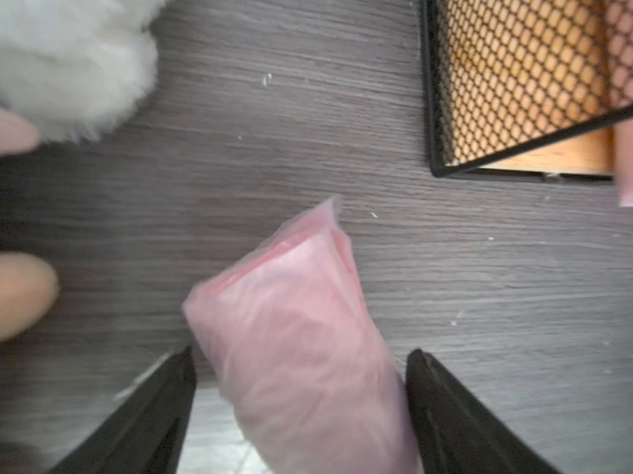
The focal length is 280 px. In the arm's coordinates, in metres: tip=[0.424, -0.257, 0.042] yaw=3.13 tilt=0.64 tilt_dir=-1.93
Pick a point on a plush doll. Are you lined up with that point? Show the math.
Plush doll: at (37, 37)
Where the gripper would land if lowered straight down: (282, 350)
Gap right in the image: about -0.068 m
Gap up in the image: about 0.084 m
Image right, in the arm's axes = (cos(yaw), sin(yaw)) = (cos(3.13), sin(3.13)) = (-1.000, 0.012)
Image up, in the arm's axes = (-sin(yaw), cos(yaw)) = (-0.012, -1.000)
Move = gap right * image right + gap up * image up = -0.068 * (-1.000, 0.012) + 0.084 * (-0.012, -1.000) = (0.067, -0.085) m
New position = tip + move = (0.424, -0.257) + (0.067, -0.085) = (0.491, -0.342) m
Length of the move = sqrt(0.067^2 + (-0.085)^2) = 0.108 m
Lined up (within 0.02 m)? 0.108 >= 0.02, so no
